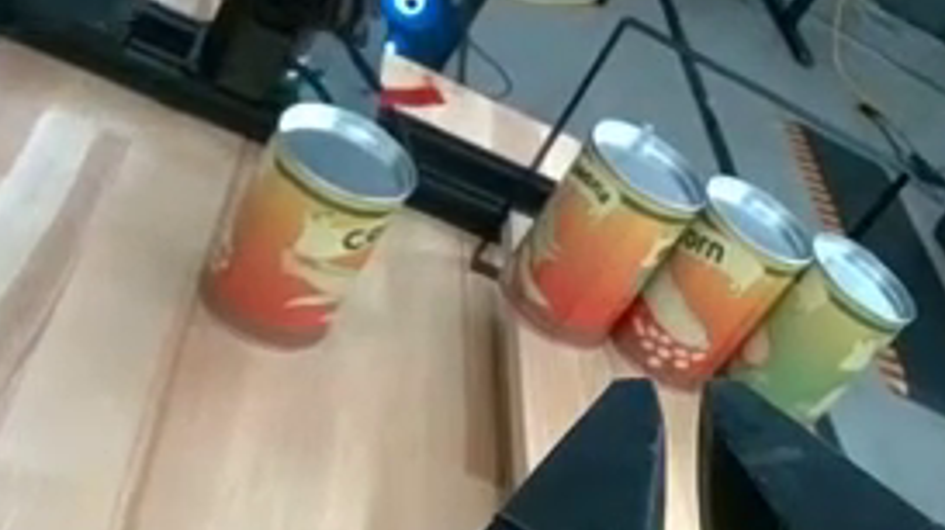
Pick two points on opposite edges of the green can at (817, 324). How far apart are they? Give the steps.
Real size ≈ 5.9 cm
Opposite edges: (779, 299), (871, 361)
Apparent size = √((871 − 779)² + (361 − 299)²) = 111 px
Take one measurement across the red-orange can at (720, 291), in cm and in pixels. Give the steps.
Real size ≈ 6.0 cm
Opposite edges: (666, 257), (762, 318)
Apparent size = √((762 − 666)² + (318 − 257)²) = 114 px
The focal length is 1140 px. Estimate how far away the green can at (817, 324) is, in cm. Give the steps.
Distance from the camera = focal length × real size ÷ apparent size = 1140 × 5.9 ÷ 111 = 60.6 cm
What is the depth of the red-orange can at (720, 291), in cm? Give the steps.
Distance from the camera = focal length × real size ÷ apparent size = 1140 × 6.0 ÷ 114 = 60.0 cm
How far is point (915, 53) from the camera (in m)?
5.09
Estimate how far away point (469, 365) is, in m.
0.60
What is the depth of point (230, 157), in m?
0.63
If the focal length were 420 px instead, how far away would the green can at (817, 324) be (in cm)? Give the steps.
Distance from the camera = focal length × real size ÷ apparent size = 420 × 5.9 ÷ 111 = 22.3 cm
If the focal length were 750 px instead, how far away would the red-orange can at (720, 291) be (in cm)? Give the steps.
Distance from the camera = focal length × real size ÷ apparent size = 750 × 6.0 ÷ 114 = 39.5 cm
